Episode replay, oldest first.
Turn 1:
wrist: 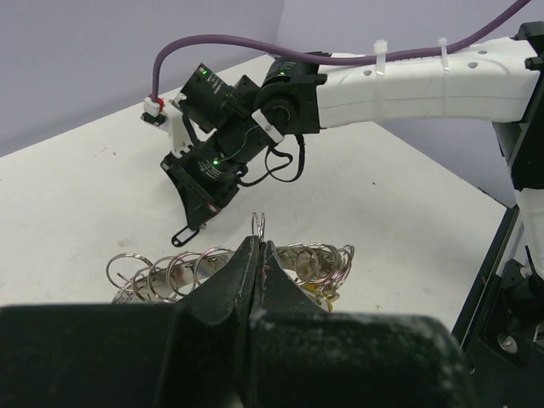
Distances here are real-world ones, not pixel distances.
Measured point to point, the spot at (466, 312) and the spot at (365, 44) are 23.9 inches apart.
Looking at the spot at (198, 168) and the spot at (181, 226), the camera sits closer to the spot at (198, 168).
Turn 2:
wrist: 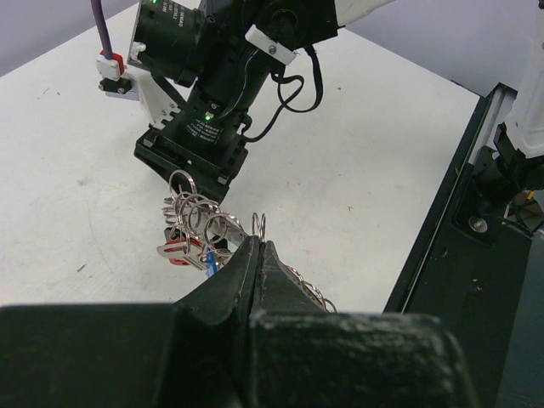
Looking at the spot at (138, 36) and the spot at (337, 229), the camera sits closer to the spot at (138, 36).
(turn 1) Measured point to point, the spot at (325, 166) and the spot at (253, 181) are 6.2 inches apart.
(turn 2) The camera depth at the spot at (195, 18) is 10.4 inches.
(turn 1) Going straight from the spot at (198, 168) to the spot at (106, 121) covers 13.0 inches.
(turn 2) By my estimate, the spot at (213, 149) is 13.1 inches from the camera.
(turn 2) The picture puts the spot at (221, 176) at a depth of 13.5 inches.
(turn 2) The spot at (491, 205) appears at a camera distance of 20.8 inches.
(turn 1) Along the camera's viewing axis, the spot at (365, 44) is 30.5 inches out.
